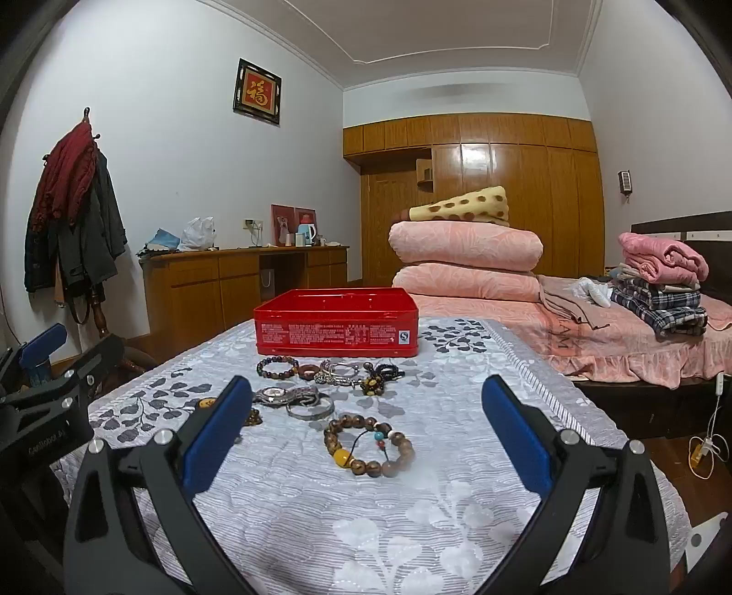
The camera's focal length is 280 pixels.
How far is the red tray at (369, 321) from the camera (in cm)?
41.1
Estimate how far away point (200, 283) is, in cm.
153.6
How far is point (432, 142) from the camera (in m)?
3.21
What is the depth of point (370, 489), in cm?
15.9
